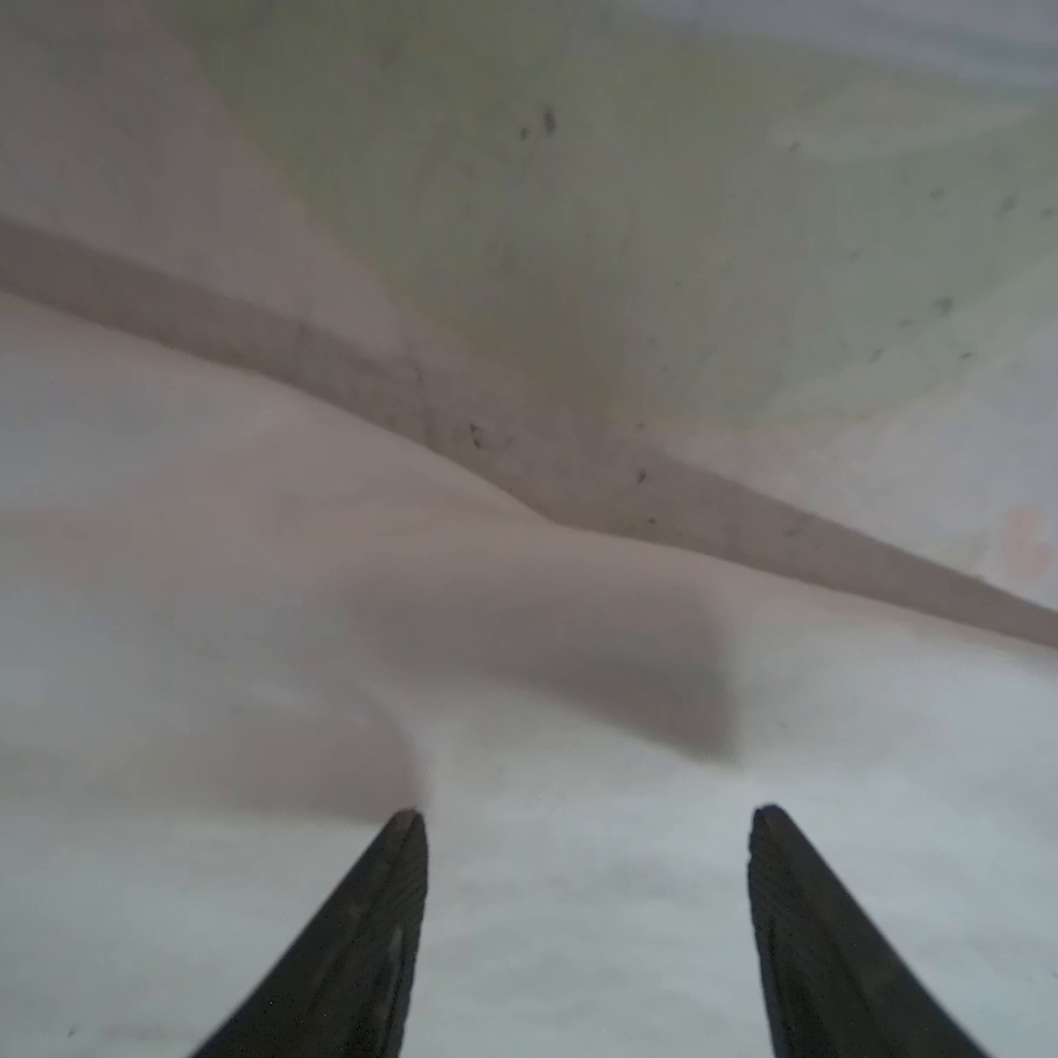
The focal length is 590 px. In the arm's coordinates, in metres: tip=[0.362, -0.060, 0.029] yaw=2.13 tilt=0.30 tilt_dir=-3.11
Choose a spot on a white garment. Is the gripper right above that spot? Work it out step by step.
White garment: pixel (156, 626)
Spot straight below the gripper: (570, 774)
Offset right in the picture ≈ -0.066 m
Offset up in the picture ≈ 0.033 m
Picture right, in the arm's axes = (cos(yaw), sin(yaw)) = (cos(2.13), sin(2.13)) = (-0.531, 0.848)
Picture up, in the arm's axes = (-sin(yaw), cos(yaw)) = (-0.848, -0.531)
Move = offset right × picture right + offset up × picture up = -0.066 × (-0.531, 0.848) + 0.033 × (-0.848, -0.531) = (0.007, -0.073) m
Target = tip + move = (0.362, -0.060) + (0.007, -0.073) = (0.369, -0.133) m
Distance to move = √(0.007² + (-0.073)²) = 0.073 m
Lined up (within 0.02 m)? 0.073 ≥ 0.02, so no
